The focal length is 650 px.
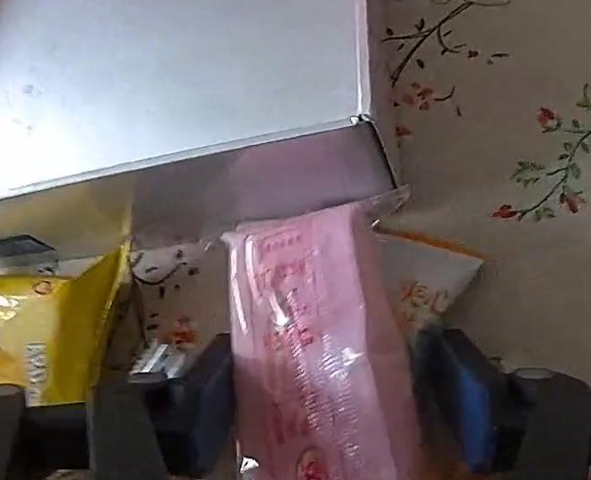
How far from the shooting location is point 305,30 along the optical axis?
0.212 m

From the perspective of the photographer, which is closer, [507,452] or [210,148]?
[507,452]

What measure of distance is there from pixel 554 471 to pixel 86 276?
138 mm

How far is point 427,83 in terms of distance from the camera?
0.190 m

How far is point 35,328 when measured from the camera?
0.551 ft

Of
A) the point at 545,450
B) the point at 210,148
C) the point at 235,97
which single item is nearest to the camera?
the point at 545,450

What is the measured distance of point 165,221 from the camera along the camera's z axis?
6.89 inches

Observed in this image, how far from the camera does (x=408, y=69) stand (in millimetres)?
194

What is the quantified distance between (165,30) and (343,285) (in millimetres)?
148

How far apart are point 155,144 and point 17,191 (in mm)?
60

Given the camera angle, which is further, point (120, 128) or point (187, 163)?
point (120, 128)

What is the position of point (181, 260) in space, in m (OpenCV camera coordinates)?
(-0.032, 0.006, 0.187)

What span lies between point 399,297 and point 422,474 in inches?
2.08

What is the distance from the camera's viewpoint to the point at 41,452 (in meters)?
0.086

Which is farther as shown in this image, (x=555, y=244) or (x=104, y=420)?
(x=555, y=244)

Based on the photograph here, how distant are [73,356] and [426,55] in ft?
0.439

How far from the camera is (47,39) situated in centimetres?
25.8

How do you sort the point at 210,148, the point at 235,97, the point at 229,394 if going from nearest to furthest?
the point at 229,394 < the point at 210,148 < the point at 235,97

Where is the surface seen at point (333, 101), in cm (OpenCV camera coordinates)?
(1.1, -4.1, 19.6)

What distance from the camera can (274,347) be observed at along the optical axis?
0.129 m

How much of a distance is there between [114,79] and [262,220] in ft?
0.368

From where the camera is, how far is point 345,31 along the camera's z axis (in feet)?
0.676

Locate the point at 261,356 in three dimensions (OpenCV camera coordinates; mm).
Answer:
(-7, 23, 129)
